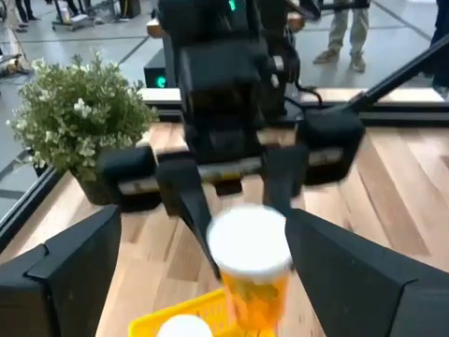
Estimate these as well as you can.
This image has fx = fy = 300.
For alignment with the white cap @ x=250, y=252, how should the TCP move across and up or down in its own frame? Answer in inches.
Right 0.9 inches, down 1.2 inches.
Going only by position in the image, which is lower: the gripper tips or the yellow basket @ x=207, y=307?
The yellow basket @ x=207, y=307.
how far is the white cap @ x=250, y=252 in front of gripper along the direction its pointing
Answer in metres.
0.028 metres.
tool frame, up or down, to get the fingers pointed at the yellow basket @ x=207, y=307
Down.
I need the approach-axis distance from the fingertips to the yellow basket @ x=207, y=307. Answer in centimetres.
11.9 centimetres.
